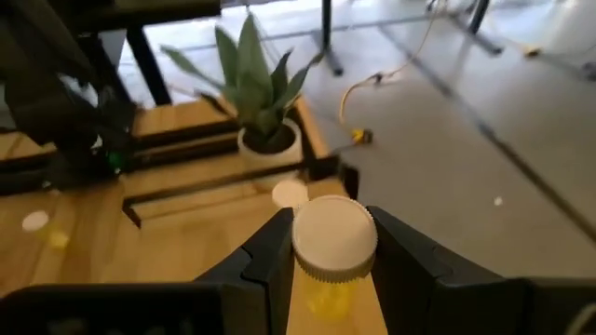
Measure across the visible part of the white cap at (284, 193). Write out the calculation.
Physical size ≈ 2.6 cm
Edge pixels: (272, 193), (307, 193)
Apparent size = 307 - 272 = 35 px
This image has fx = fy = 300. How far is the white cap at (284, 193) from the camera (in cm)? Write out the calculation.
Depth = focal length · physical size / apparent size = 300 · 2.6 / 35 = 22.3 cm
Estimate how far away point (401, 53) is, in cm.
246.5
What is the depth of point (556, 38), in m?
2.570
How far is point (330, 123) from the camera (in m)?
1.892
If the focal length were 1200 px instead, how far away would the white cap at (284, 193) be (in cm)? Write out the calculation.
Depth = focal length · physical size / apparent size = 1200 · 2.6 / 35 = 89.1 cm
